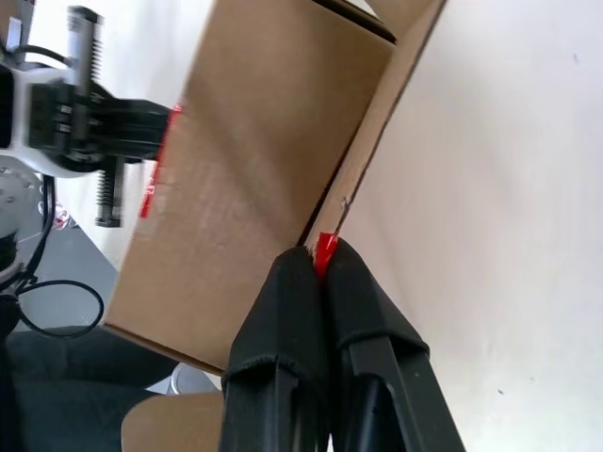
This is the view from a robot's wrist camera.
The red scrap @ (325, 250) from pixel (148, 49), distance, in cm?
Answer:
The estimated distance from pixel (148, 49) to the red scrap @ (325, 250) is 33.5 centimetres.
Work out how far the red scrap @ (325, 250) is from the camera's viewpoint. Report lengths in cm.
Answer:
The red scrap @ (325, 250) has a depth from the camera of 8.0 centimetres.
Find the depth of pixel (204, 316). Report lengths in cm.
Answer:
The distance from the camera to pixel (204, 316) is 13.6 centimetres.
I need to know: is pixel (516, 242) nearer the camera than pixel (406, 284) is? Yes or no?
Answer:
Yes
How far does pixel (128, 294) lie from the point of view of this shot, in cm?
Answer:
Relative to the camera, pixel (128, 294) sits at a depth of 13.3 centimetres.
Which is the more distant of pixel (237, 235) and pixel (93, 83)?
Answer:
Ranking pixel (237, 235) and pixel (93, 83) by depth, the farther comes out as pixel (93, 83).
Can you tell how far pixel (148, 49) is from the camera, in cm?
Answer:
From the viewpoint of this photo, pixel (148, 49) is 33.5 centimetres away.
